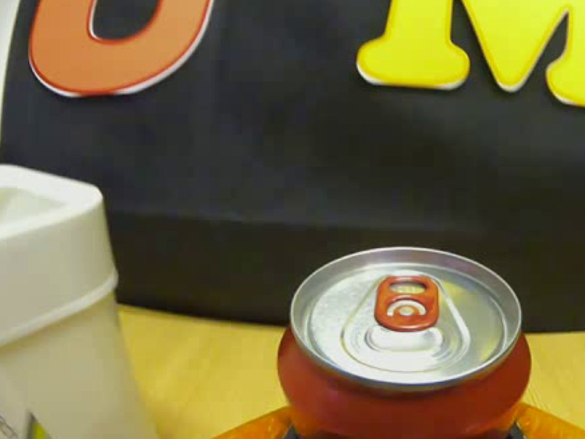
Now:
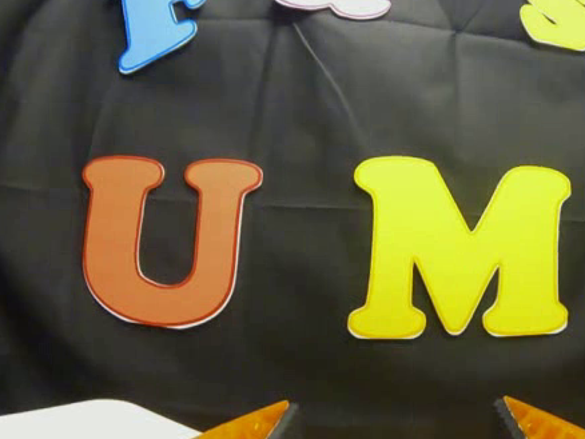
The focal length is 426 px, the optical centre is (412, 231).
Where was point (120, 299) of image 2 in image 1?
[62, 68]
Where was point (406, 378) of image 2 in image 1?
[439, 147]
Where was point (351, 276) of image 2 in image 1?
[365, 6]
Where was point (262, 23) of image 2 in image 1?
out of view
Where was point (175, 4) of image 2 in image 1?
out of view
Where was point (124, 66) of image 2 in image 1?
out of view
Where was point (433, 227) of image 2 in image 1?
out of view
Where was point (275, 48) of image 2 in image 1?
out of view
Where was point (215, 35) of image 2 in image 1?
out of view
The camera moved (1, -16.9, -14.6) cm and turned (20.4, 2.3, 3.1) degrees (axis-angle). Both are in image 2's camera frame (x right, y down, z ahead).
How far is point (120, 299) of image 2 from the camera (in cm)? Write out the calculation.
Match in image 1: (62, 68)
Lens distortion: too large to triangulate
Estimated depth ≈ 52.0 cm
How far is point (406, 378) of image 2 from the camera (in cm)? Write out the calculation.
Match in image 1: (439, 147)
Lens distortion: too large to triangulate
Estimated depth ≈ 57.7 cm
